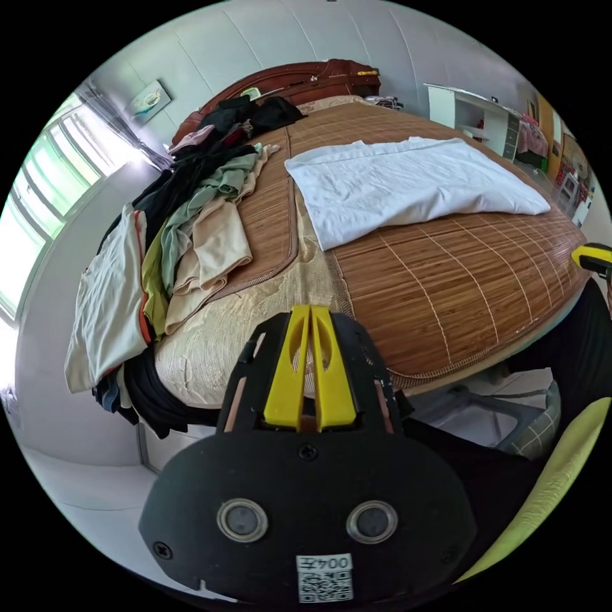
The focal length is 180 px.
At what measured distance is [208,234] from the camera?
0.356 metres

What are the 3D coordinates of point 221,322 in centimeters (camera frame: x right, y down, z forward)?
(-11.4, 1.3, 21.8)

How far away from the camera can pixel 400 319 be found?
0.154 m

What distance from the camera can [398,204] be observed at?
204mm

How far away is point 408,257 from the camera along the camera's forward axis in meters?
0.191

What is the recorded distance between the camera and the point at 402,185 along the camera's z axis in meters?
0.259

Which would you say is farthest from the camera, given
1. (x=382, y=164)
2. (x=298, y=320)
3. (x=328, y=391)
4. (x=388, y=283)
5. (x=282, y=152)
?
(x=282, y=152)

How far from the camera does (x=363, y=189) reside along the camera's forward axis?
276mm

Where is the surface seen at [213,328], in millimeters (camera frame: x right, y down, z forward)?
(-126, 21, 217)

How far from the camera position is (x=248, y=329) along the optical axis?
0.191 meters

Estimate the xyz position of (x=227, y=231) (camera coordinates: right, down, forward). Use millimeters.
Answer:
(-182, -184, 358)

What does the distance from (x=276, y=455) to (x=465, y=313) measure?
0.190 metres

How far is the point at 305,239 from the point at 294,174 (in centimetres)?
25.1

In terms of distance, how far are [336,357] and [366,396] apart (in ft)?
0.076

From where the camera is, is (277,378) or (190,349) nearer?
(277,378)

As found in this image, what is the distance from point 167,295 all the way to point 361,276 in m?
0.397

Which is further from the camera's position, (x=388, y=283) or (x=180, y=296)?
(x=180, y=296)

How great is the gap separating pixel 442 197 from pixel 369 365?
0.276 m

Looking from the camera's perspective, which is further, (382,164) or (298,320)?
(382,164)

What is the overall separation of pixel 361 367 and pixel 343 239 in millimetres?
196

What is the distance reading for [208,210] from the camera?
0.366 metres

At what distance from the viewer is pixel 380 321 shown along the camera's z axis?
0.522ft

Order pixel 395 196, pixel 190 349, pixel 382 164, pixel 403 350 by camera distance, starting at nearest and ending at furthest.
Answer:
pixel 403 350 < pixel 190 349 < pixel 395 196 < pixel 382 164
